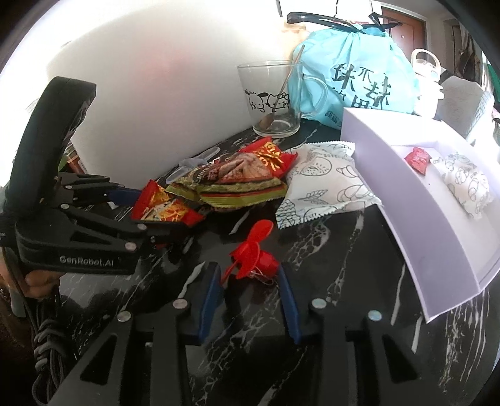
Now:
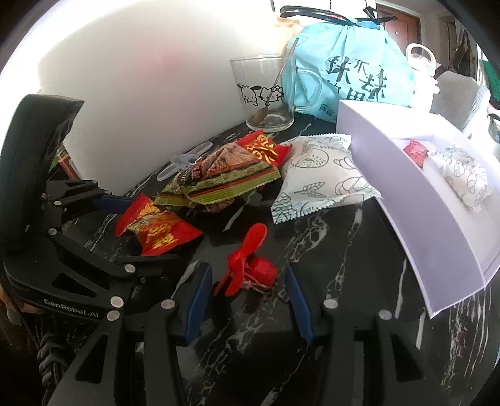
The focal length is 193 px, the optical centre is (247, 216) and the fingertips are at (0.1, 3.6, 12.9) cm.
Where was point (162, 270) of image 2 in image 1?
[172, 271]
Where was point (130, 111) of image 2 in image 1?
[138, 116]
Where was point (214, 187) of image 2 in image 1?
[226, 193]
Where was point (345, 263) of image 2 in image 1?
[345, 267]
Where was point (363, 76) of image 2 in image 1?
[368, 83]
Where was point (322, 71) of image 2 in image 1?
[328, 78]
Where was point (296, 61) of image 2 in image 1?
[302, 68]
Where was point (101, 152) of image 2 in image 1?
[109, 155]
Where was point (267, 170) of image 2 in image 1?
[279, 187]
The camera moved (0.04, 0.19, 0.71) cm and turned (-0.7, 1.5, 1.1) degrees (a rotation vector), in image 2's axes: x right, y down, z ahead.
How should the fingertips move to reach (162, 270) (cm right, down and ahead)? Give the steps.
Same point in image 1: (172, 271)
Lens distortion: too large to triangulate
Depth ~ 12.2 cm
Right of the camera ~ -6.0 cm
Down from the camera ~ 3.8 cm
From the fingertips = (right, down, depth) - fingertips = (-6.0, 3.8, 12.2) - (0.1, 3.6, 12.9) = (-6.1, 0.2, -0.7) cm
Would closing now pinch that exact spot? no
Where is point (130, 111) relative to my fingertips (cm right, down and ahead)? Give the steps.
Same point in image 1: (138, 116)
Lens distortion: too large to triangulate
Depth ~ 17.5 cm
Right of the camera ~ -14.2 cm
Down from the camera ~ -12.7 cm
From the fingertips = (right, down, depth) - fingertips = (-14.2, -12.7, 17.5) - (0.1, 3.6, 12.9) = (-14.3, -16.3, 4.6) cm
Would closing now pinch that exact spot? no
